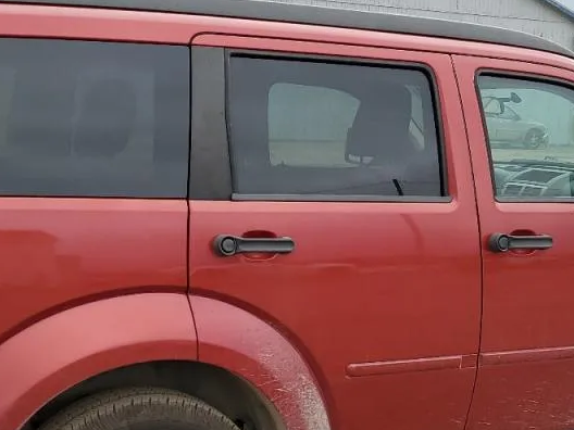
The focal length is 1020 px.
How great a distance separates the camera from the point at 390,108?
11.8ft

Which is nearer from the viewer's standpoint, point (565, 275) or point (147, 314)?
point (147, 314)

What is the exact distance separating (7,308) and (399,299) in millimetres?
1286

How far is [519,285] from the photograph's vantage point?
3.65 m

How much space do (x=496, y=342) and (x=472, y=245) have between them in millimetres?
372

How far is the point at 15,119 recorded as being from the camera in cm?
300

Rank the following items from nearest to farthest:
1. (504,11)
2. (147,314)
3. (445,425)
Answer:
(147,314), (445,425), (504,11)

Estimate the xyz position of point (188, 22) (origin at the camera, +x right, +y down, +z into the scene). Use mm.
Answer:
(-306, -596, 3290)

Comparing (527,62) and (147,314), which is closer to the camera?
(147,314)

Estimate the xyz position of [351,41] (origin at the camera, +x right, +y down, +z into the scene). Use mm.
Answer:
(221, -583, 3563)

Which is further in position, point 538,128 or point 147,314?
point 538,128

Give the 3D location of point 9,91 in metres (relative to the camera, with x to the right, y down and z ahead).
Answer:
(-0.79, -0.35, 3.00)

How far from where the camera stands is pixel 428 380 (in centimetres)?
353

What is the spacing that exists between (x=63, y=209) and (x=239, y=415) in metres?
0.95

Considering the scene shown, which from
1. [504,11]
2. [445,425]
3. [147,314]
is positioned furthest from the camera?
[504,11]

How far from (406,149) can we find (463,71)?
15.4 inches

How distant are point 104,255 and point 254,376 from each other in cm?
60

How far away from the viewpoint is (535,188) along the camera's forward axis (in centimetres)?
381

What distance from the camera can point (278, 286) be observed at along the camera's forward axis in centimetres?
322

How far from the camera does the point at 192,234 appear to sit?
3103mm

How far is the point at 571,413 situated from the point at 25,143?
2279mm

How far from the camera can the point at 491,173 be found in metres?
3.69

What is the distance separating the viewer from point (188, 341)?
9.91 ft
